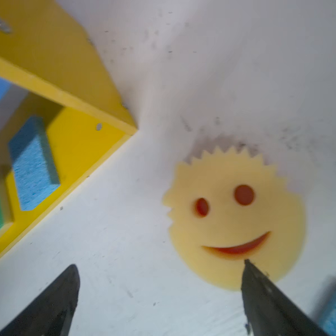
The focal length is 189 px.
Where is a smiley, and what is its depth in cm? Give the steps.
Pixel: (236, 221)
Edge pixels: (169, 234), (301, 200)
Size in the image = √((301 - 169)² + (234 - 200)²) = 136 px
Real size ≈ 10.0 cm
Depth = focal length × real size / size in the image = 189 × 10.0 / 136 = 13.9 cm
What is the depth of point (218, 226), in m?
0.15
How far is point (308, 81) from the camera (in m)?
0.16
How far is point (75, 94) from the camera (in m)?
0.16
